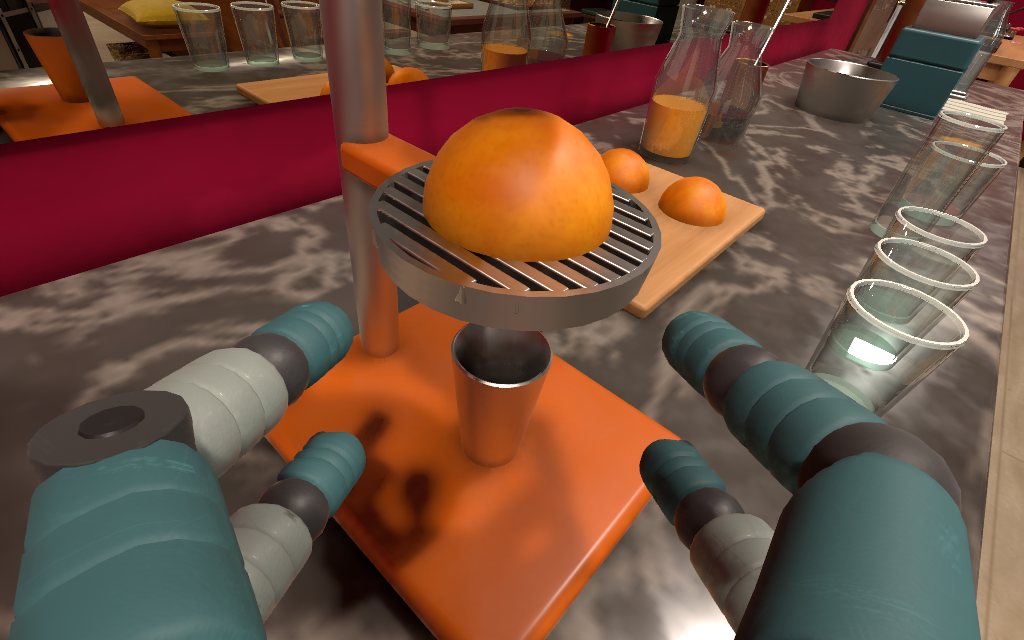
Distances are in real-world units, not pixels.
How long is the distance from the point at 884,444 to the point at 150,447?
9.8 centimetres

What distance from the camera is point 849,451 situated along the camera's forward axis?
2.70 inches

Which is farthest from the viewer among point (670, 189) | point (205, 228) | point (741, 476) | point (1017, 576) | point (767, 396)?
point (1017, 576)

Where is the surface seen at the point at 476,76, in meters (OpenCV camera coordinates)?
(-0.046, -0.315, 0.634)

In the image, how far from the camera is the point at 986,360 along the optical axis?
0.43 m

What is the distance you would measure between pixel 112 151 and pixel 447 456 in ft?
1.21

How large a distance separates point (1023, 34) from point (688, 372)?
575.8 centimetres

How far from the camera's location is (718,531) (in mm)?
103

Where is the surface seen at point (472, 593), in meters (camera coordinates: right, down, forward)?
(-0.018, 0.125, 0.223)

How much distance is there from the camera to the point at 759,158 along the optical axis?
30.84 inches

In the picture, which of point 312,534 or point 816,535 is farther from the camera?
point 312,534

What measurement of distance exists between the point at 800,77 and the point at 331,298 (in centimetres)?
147.1

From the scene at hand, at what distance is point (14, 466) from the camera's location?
0.27m

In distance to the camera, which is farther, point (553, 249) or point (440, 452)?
point (440, 452)

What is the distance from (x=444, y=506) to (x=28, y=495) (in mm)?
216

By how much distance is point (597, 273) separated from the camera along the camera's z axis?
0.550ft

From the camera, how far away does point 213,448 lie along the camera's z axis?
0.07 m

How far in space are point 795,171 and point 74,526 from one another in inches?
35.00

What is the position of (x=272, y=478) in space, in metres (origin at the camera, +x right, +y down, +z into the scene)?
(-0.135, 0.089, 0.275)

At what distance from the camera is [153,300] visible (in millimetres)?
378

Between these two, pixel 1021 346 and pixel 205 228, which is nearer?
pixel 205 228

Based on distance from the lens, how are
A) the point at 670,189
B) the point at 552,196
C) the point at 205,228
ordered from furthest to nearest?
the point at 670,189 > the point at 205,228 > the point at 552,196

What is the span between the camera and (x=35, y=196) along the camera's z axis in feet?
1.21
